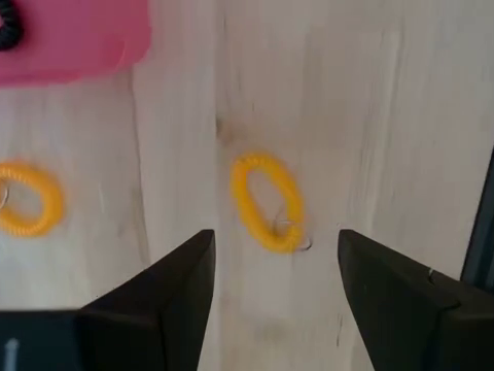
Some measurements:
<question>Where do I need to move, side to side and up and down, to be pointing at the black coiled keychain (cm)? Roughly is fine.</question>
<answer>14 centimeters to the left and 7 centimeters up in the tool frame.</answer>
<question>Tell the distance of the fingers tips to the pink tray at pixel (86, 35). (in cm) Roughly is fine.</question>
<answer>Approximately 16 centimeters.</answer>
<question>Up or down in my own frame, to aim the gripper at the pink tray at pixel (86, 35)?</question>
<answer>To aim directly at the pink tray at pixel (86, 35), the end effector must shift, in its own frame, up.</answer>
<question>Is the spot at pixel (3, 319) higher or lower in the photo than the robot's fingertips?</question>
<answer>In the photo, the spot at pixel (3, 319) appears lower than the robot's fingertips.</answer>
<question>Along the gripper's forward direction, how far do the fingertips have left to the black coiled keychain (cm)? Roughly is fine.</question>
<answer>About 9 centimeters, forward only.</answer>
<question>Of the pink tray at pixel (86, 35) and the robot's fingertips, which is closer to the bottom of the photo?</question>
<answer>The robot's fingertips are closer to the bottom edge than the pink tray at pixel (86, 35).</answer>
